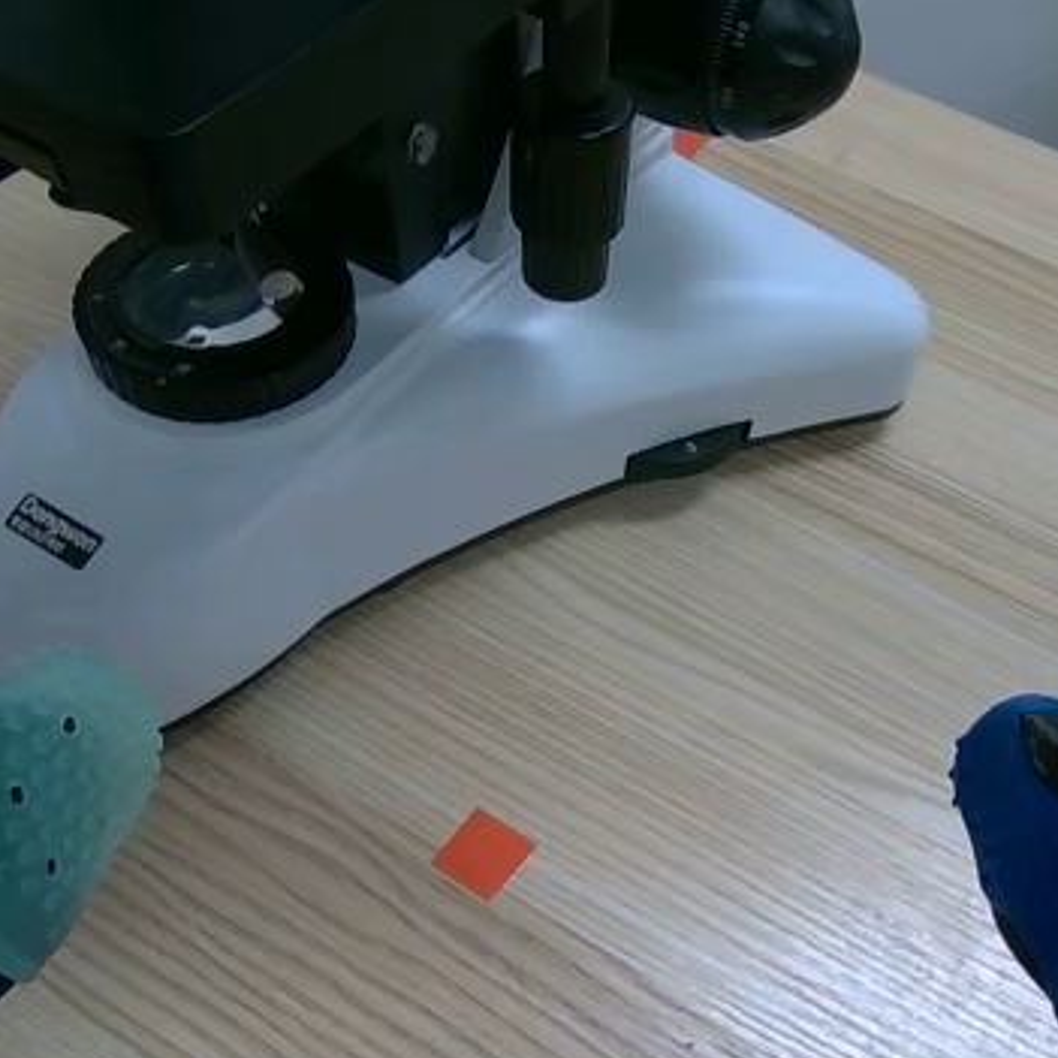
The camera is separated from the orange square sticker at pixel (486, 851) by 30 cm.
